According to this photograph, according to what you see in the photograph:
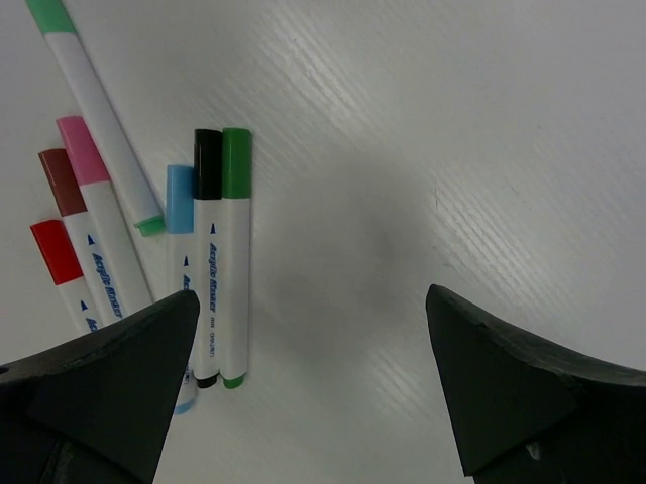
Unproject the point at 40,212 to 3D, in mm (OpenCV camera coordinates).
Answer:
(-137, -16, 190)

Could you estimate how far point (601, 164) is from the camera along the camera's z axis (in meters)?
0.17

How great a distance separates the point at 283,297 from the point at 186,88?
105 millimetres

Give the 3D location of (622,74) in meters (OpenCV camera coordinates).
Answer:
(0.124, -0.071, 0.164)

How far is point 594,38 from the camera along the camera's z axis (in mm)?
162

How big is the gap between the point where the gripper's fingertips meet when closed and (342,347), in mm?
57

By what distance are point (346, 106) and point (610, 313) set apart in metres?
0.15

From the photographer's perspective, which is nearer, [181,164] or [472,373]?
[472,373]

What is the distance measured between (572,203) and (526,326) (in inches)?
2.36

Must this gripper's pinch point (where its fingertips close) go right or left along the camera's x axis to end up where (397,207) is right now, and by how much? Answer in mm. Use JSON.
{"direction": "right", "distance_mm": 38}

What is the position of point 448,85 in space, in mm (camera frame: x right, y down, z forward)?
(53, -68, 169)

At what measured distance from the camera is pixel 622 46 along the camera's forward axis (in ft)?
0.53

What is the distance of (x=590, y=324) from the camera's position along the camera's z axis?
0.608 ft

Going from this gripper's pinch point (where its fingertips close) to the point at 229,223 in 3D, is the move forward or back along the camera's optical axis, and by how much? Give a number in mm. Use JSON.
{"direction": "forward", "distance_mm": 31}

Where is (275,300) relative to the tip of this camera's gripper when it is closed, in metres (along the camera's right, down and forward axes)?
(-0.019, 0.008, 0.043)

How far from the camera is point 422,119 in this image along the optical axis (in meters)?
0.17

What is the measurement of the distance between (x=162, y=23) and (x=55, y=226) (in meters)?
0.11

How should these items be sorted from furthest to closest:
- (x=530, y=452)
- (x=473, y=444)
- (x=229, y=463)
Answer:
(x=229, y=463)
(x=473, y=444)
(x=530, y=452)

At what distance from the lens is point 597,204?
17.5cm

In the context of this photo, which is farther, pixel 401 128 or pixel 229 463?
pixel 229 463

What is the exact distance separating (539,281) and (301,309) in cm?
11.2

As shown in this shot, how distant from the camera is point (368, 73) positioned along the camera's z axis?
0.557 feet

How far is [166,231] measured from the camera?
7.31 inches

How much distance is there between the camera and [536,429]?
0.07 metres

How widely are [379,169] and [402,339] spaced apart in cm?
8.1

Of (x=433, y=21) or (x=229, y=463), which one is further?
(x=229, y=463)

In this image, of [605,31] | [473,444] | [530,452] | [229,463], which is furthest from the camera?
[229,463]
